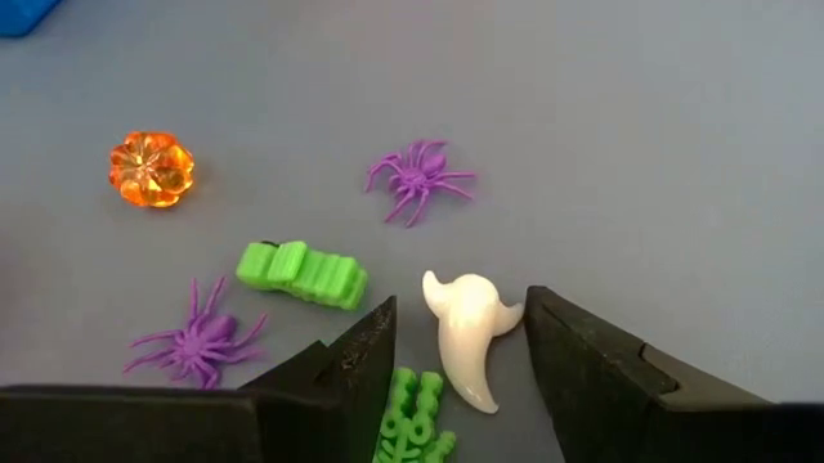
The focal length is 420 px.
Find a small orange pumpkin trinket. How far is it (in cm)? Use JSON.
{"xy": [152, 162], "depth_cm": 12.0}
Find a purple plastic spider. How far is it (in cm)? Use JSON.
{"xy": [204, 347], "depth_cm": 10.3}
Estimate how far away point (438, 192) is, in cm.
12.4
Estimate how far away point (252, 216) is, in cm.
12.3
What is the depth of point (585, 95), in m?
0.139
